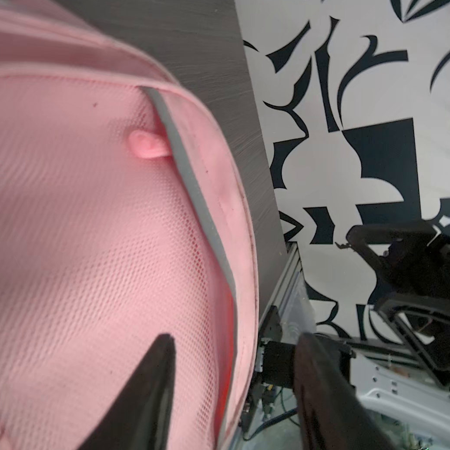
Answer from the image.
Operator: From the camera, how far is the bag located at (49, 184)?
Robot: 12.1 centimeters
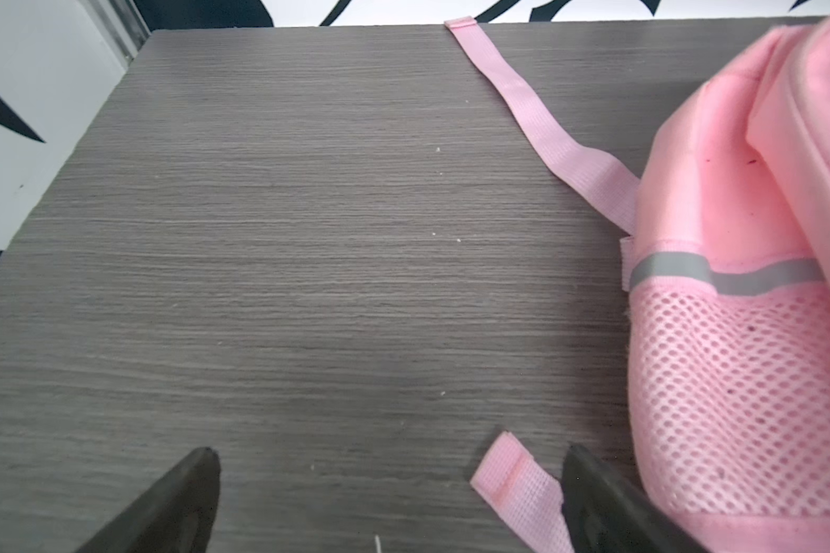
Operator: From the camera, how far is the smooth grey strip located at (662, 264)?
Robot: 13.8 centimeters
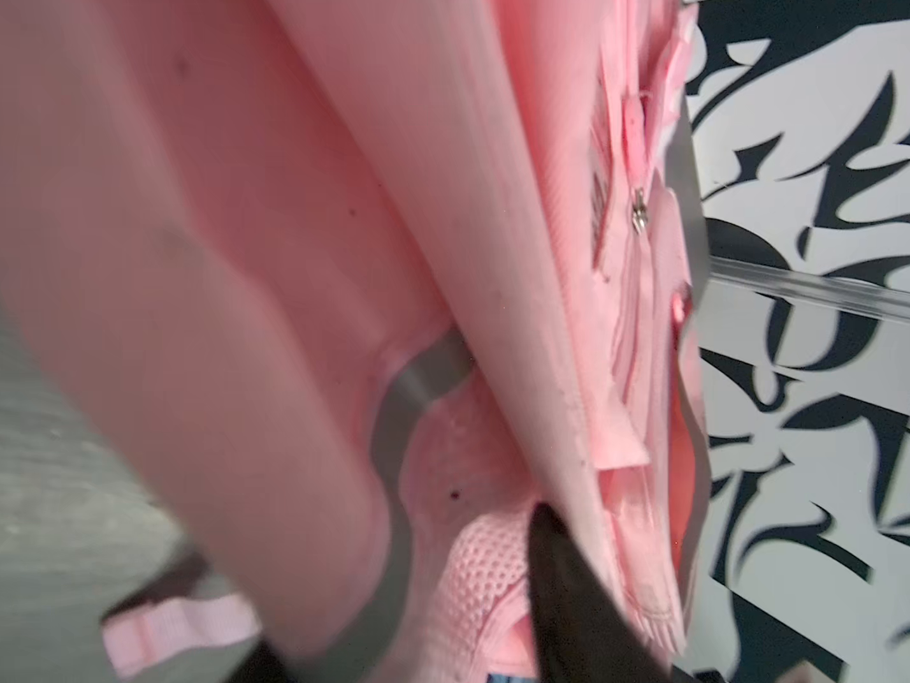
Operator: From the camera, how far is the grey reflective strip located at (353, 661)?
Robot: 7.1 centimeters
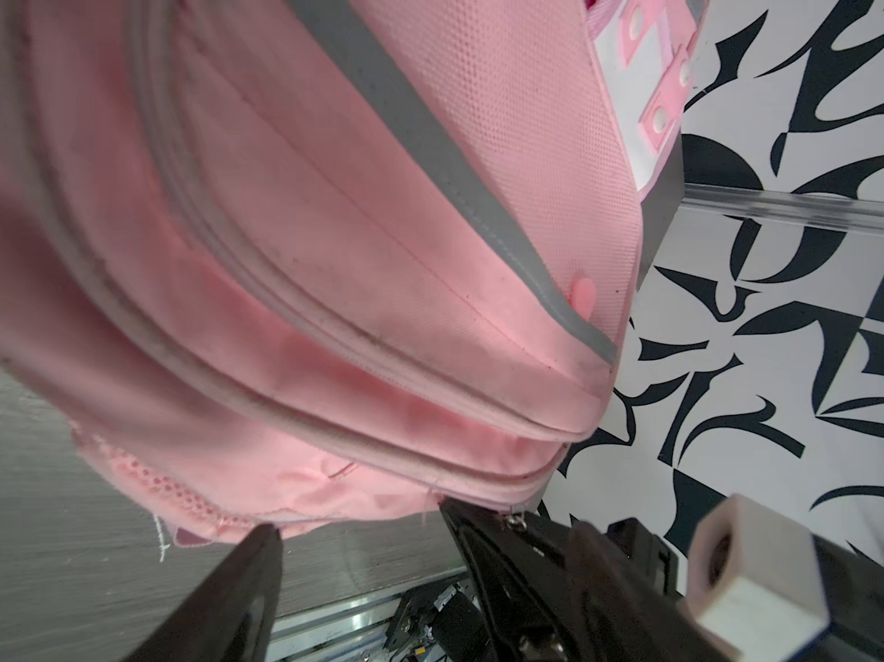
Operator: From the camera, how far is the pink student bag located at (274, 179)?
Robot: 8.9 centimeters
